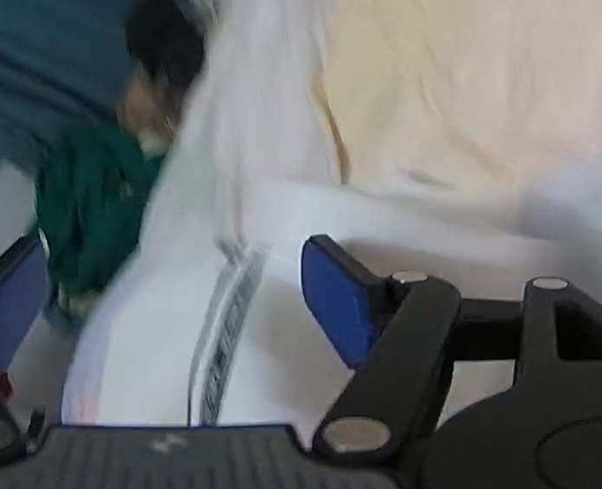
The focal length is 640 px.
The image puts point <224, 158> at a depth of 60.3cm.
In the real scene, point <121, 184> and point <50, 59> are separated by 51.3cm, point to point.
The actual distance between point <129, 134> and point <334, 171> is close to 117.3cm.
